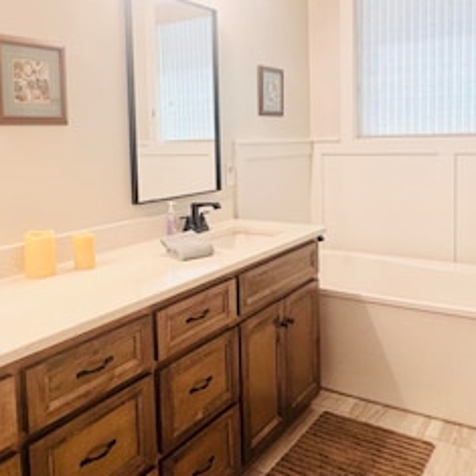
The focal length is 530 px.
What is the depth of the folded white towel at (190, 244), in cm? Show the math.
Edge pixels: (163, 248), (213, 242)
Physical size ≈ 18.4 cm
Size in pixels = √((213 - 163)² + (248 - 242)²) = 50 px
Distance from the camera = focal length × physical size / size in pixels = 530 × 18.4 / 50 = 195.0 cm
